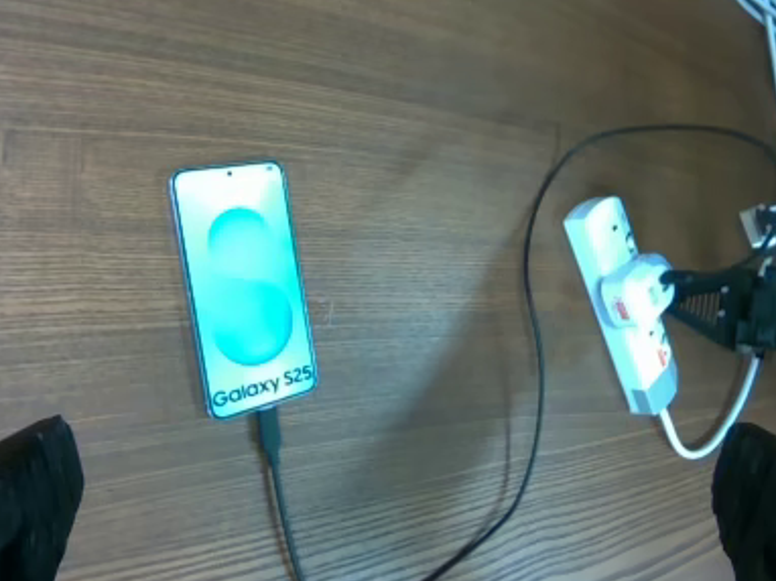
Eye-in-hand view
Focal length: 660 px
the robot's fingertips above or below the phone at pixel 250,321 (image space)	below
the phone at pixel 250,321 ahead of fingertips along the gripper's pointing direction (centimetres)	25.0
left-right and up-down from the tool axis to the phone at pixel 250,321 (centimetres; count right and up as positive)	(-9.2, -15.0)
